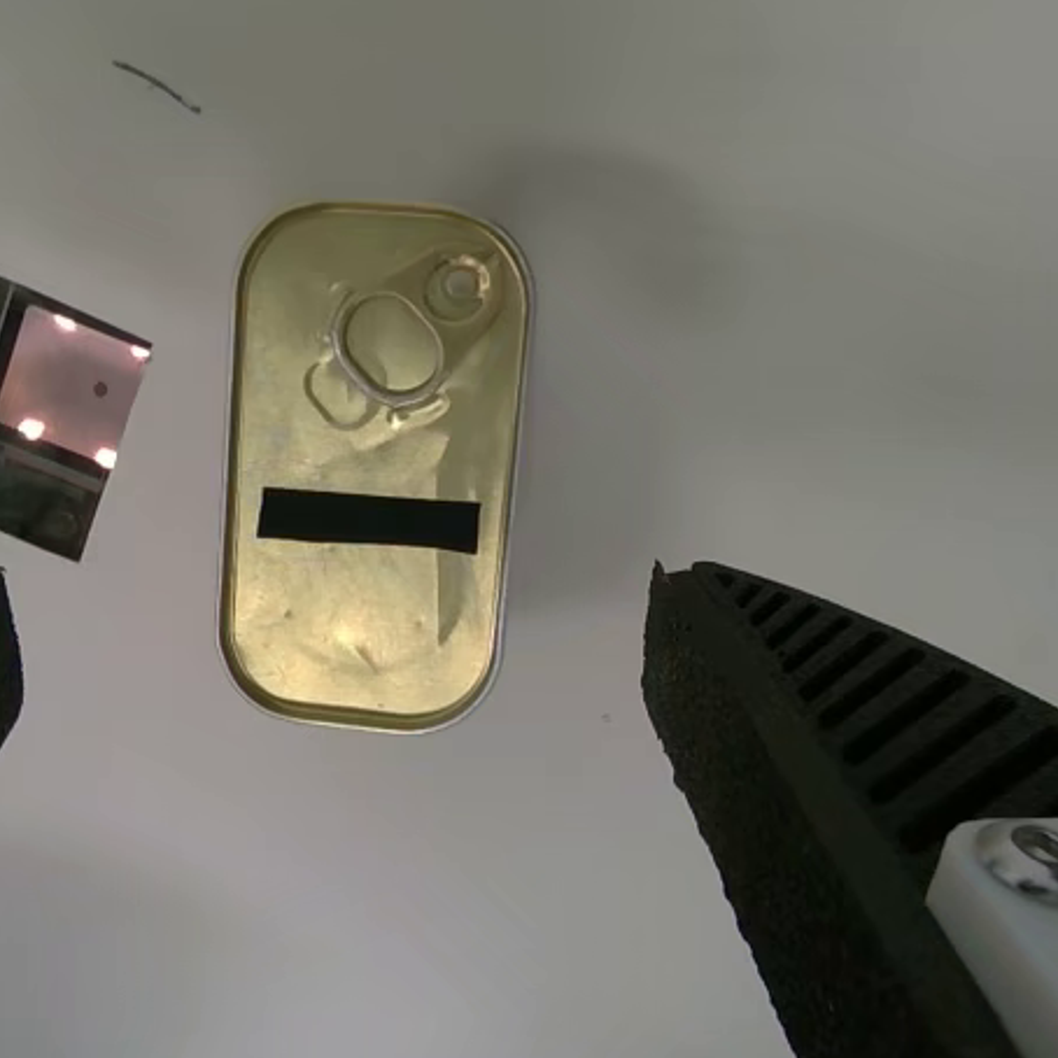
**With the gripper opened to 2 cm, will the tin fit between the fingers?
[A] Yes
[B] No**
B

